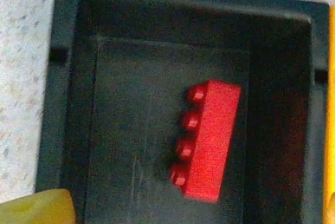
Query: Could you work out how far sideways the hand has to go to line up with the black bin at 56,94? [centimetres] Number only. Count right as positive.
Result: -5.5
Query: Is the single red brick at 207,139 positioned less than 4 centimetres from the arm's fingertips? (yes/no)
Result: no
Query: After a 5.7 centimetres push forward along its pointing axis, is the end effector still shy of the black bin at 56,94? (yes/no)
Result: no
